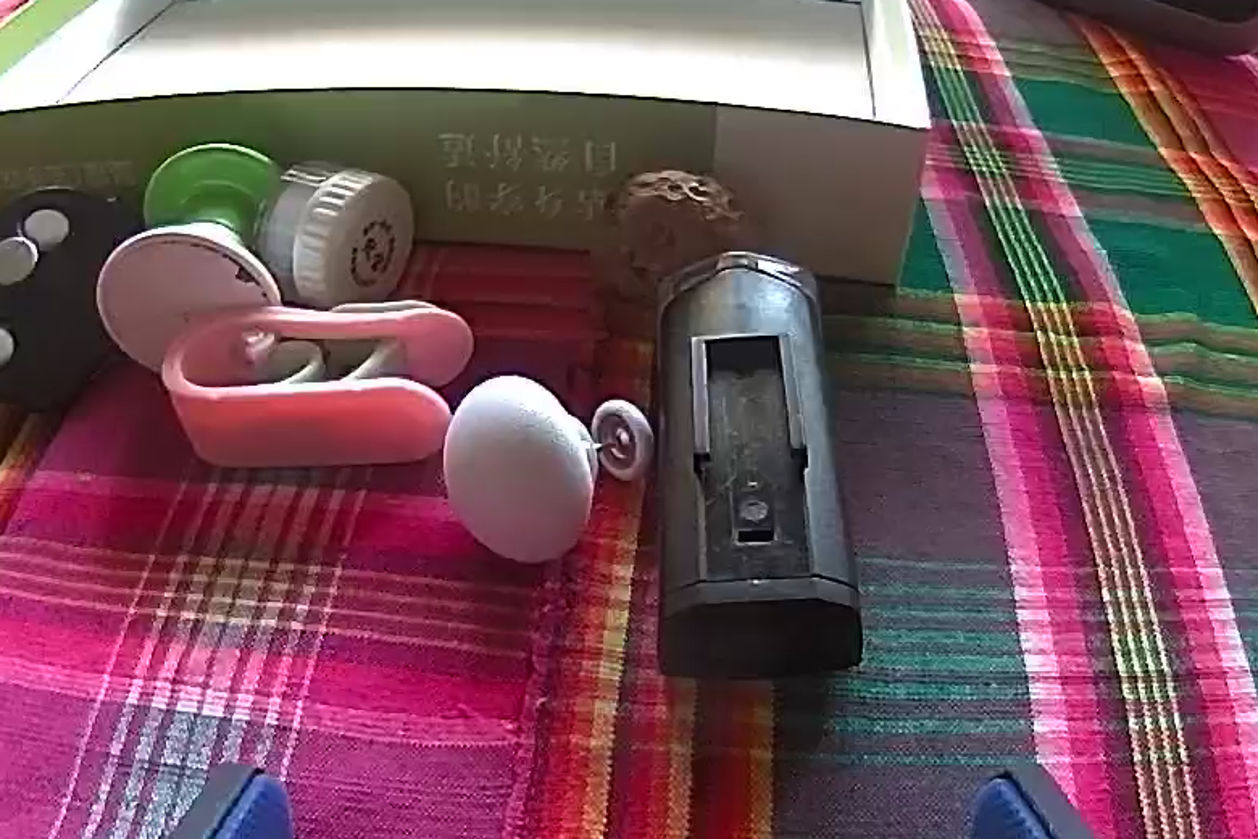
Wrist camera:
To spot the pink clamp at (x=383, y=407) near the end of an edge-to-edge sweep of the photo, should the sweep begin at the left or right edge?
right
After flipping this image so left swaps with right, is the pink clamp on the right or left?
right
